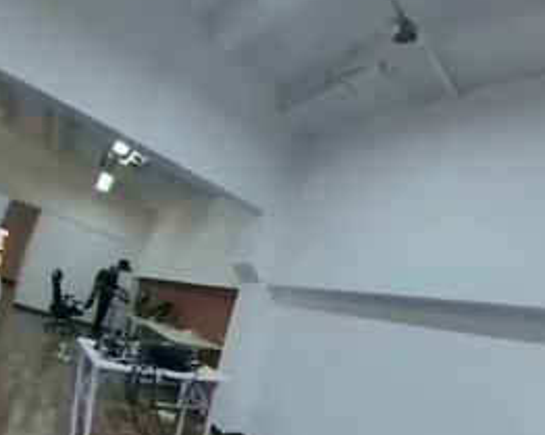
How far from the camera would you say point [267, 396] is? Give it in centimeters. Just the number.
249.2
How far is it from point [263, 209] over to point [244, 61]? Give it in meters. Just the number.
1.443
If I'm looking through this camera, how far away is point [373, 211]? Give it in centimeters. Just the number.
220.6
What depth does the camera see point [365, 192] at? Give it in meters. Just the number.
2.379
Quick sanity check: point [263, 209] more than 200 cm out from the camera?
yes
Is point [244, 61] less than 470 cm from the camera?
yes
